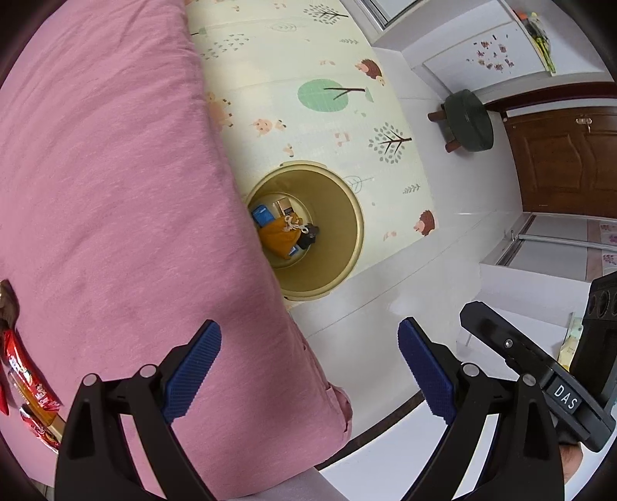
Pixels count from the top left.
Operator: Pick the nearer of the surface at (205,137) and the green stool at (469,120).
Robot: The surface at (205,137), I think.
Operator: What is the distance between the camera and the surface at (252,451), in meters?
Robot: Its depth is about 0.20m.
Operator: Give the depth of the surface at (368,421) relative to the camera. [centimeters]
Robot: That's 106cm.
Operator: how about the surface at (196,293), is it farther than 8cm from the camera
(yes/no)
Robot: yes
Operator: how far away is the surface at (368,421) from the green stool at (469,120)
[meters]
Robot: 1.60m
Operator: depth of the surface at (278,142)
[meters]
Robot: Roughly 0.69m.
